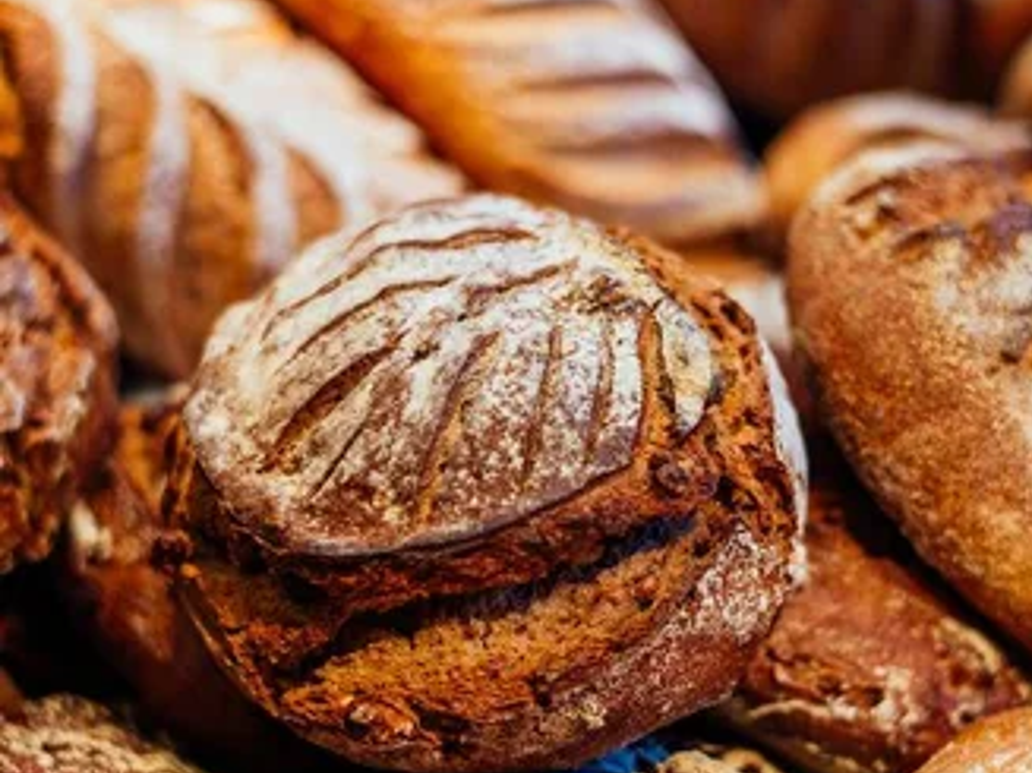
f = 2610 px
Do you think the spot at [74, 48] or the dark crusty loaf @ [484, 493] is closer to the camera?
The dark crusty loaf @ [484, 493]
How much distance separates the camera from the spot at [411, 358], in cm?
84.7 cm
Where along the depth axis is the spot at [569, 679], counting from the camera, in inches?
33.4 in
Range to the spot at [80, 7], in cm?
102.2 cm
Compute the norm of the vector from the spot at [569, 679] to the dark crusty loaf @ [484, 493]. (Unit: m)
0.069 m
